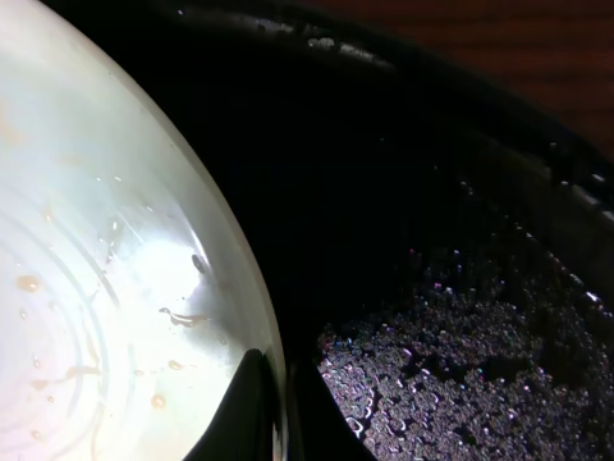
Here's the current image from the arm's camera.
Operator: Is pixel (51, 35) less than 40 mm from the camera?
Robot: No.
Operator: Check whether the distance from the camera to pixel (412, 277) exceeds 160 mm.
Robot: No.
Operator: Please determine how far apart pixel (578, 37) and pixel (536, 23) are. I need it in mm.
Robot: Looks like 9 mm.
Operator: From this vantage point, how far off is the tray at (475, 256)? I need it in mm.
Robot: Somewhere near 97 mm.
Operator: Give the depth of pixel (519, 32) relative to the camera. I need it in mm.
Robot: Pixel (519, 32) sits about 88 mm away.
Operator: i need the depth for pixel (578, 37)
I need it in mm.
Robot: 88 mm.
